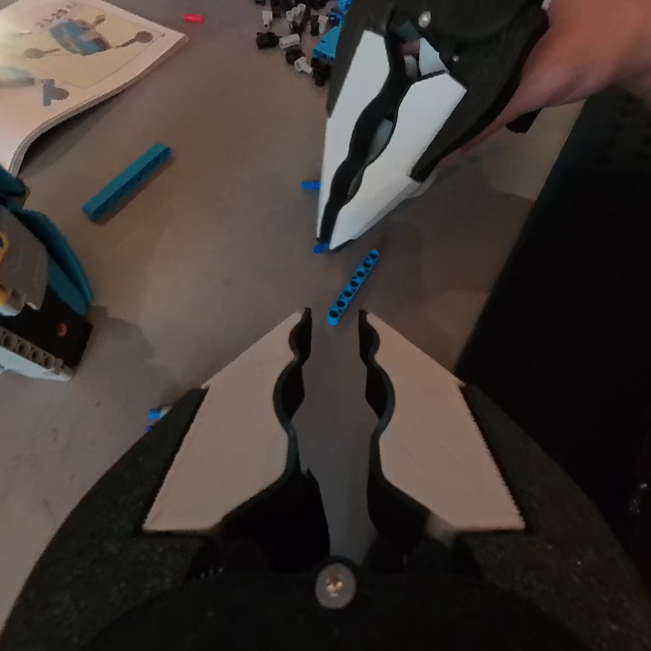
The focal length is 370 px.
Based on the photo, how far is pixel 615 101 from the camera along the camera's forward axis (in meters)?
0.294

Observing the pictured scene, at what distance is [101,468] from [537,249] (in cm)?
27.1

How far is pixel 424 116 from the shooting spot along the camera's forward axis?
0.567ft

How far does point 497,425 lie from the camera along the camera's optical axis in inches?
3.16

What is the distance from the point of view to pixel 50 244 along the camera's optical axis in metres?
0.179

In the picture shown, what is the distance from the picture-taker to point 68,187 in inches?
9.76

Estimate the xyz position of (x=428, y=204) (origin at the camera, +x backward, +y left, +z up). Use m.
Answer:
(-0.260, -0.074, 0.083)

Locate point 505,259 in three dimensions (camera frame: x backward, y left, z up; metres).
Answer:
(-0.243, -0.121, 0.043)

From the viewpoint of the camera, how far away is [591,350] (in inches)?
7.61

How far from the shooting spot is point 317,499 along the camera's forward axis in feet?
0.564

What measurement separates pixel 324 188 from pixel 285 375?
14.4 cm

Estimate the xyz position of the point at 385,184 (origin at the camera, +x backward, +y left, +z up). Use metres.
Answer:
(-0.189, -0.031, 0.070)

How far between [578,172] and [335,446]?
0.255 m

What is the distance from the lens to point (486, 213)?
0.259m

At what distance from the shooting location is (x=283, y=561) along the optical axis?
0.160 meters

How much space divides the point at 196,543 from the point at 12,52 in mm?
385
